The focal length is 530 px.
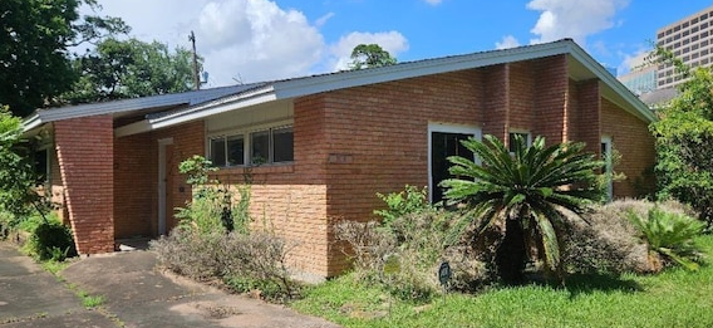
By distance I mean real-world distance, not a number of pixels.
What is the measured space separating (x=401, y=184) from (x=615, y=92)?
6665 mm

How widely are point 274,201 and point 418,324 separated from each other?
4102mm

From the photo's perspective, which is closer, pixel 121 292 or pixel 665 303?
pixel 665 303

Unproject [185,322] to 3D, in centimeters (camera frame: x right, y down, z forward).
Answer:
(-186, 172, 576)

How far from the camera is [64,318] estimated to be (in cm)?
599

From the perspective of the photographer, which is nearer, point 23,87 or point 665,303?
point 665,303

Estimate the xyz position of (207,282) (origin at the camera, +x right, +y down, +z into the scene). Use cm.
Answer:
(-216, 171, 769)

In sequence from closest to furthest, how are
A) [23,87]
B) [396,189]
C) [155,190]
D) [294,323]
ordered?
[294,323]
[396,189]
[155,190]
[23,87]

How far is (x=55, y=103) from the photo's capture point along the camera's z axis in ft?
77.1

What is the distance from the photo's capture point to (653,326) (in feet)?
16.6

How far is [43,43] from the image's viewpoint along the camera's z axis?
2040cm

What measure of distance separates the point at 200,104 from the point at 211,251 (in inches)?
104

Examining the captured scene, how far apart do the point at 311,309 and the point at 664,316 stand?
371 cm

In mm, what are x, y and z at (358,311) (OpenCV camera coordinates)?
(21, 1684, 6100)

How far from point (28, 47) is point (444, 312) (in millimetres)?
19933

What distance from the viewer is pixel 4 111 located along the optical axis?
11.8 meters

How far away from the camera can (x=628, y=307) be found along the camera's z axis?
5683 millimetres

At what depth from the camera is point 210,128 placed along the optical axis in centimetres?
1080

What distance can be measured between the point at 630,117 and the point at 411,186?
28.2 feet

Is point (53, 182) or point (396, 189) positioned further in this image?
point (53, 182)

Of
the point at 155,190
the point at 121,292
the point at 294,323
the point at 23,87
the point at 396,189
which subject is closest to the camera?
the point at 294,323

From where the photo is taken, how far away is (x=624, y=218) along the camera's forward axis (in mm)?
8160

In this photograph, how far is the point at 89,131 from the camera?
10136 millimetres
